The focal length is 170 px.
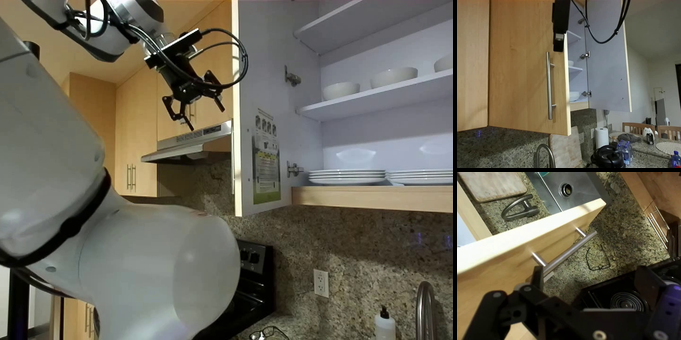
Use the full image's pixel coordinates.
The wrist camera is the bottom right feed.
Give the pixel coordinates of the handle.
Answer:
[569,252]

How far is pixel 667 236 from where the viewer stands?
113.5cm

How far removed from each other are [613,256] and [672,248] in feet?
0.99

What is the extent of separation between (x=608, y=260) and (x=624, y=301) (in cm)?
26.8

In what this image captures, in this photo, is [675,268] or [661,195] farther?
[661,195]

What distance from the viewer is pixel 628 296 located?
1.04 meters

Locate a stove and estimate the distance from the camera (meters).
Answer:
[594,298], 1.170 meters

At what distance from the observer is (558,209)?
124.8 centimetres

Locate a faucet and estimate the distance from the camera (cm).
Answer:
(522, 209), 111.7 cm

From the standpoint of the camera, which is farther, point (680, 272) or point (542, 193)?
point (542, 193)

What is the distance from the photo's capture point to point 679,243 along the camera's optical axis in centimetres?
103.9

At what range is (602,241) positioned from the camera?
3.429ft

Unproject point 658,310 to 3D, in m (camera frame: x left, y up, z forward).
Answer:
(-0.046, -0.028, 0.090)

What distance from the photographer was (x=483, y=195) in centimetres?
92.0

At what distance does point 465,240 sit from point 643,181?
155.7 centimetres

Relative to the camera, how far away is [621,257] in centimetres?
102.5

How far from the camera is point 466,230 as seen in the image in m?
0.55

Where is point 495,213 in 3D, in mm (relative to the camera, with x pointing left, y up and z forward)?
(426, 247, 972)

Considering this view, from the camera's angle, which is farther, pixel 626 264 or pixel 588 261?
pixel 588 261

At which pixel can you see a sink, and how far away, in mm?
[578, 185], 1153 mm

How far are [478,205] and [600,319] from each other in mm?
1019
